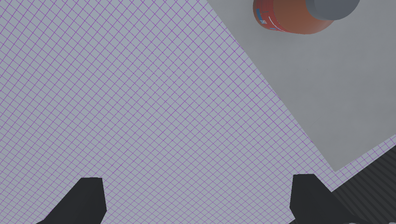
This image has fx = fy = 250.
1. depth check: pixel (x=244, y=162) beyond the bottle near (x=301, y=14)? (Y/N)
Y
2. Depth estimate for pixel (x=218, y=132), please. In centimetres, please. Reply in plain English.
Looking through the camera, pixel (x=218, y=132) is about 32.7cm away.
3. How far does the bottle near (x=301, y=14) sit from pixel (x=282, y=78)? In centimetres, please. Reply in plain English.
The Euclidean distance from pixel (x=282, y=78) to the bottle near (x=301, y=14) measures 12.8cm.
